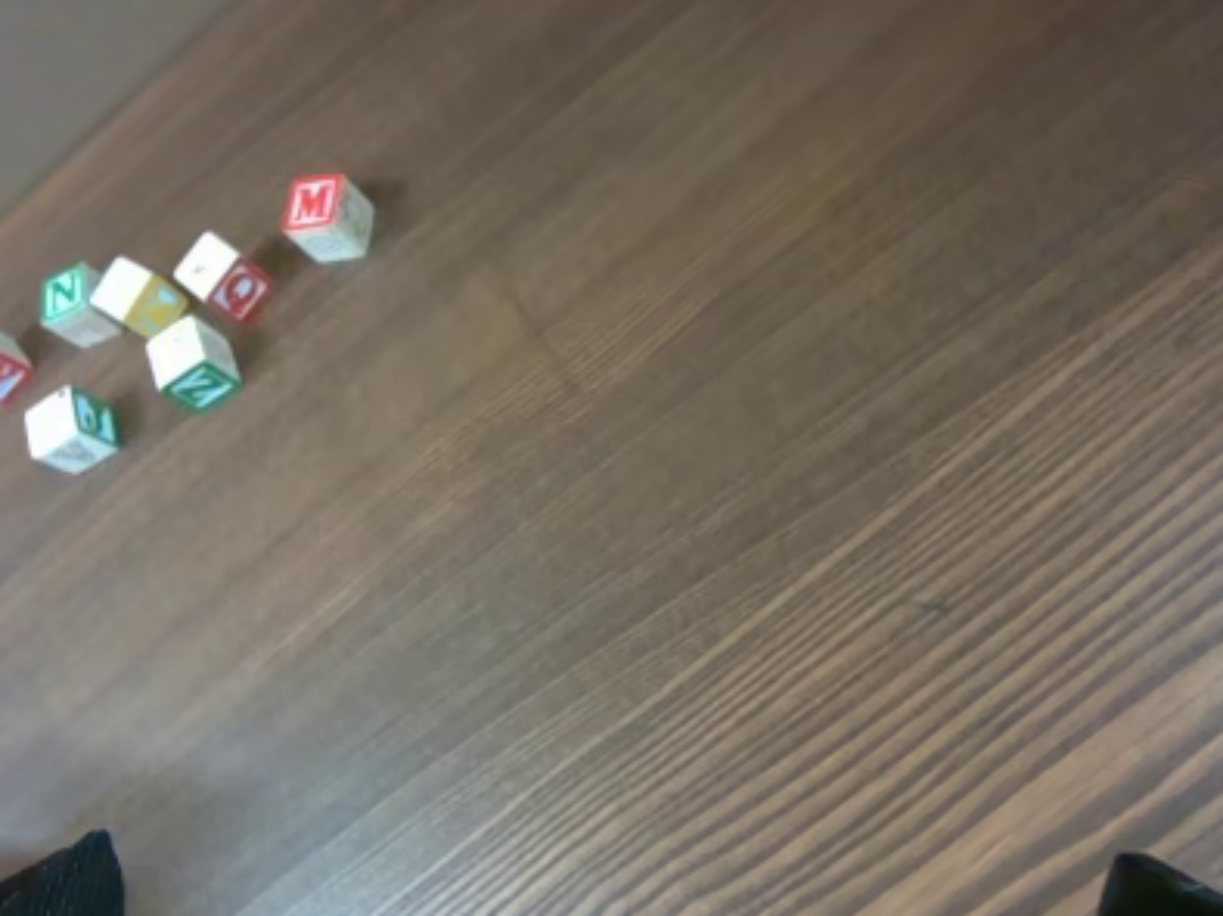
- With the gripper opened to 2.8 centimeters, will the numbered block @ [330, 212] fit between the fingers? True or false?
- False
